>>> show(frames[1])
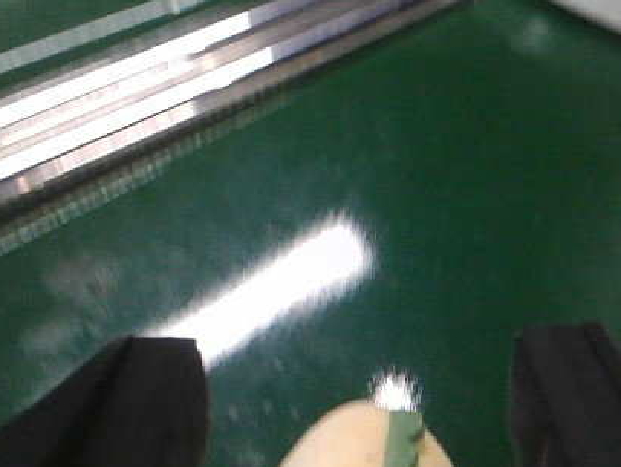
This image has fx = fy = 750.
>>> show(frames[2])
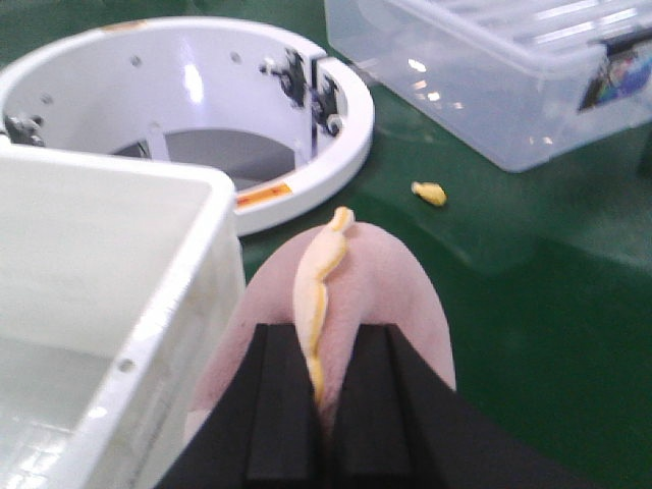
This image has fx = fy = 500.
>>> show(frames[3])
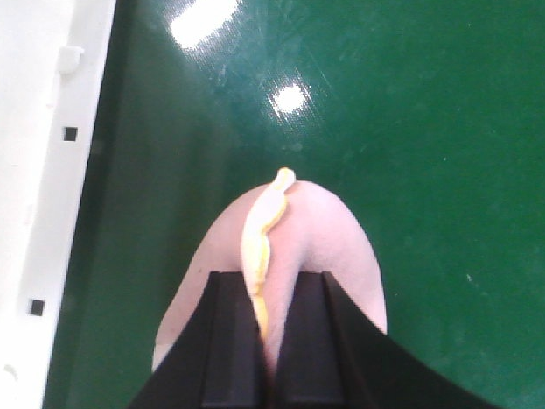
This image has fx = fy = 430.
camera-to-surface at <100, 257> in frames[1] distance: 38.5 cm.
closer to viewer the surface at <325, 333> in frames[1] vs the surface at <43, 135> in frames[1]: The surface at <325, 333> in frames[1].
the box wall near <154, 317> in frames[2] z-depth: 24.0 cm.
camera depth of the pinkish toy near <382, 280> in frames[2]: 12.8 cm.
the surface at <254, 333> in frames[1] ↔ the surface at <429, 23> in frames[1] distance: 23.7 cm.
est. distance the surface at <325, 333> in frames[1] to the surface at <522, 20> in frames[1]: 25.1 cm.
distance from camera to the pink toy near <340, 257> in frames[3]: 12.9 cm.
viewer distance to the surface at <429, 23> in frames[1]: 47.4 cm.
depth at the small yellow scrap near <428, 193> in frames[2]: 65.7 cm.
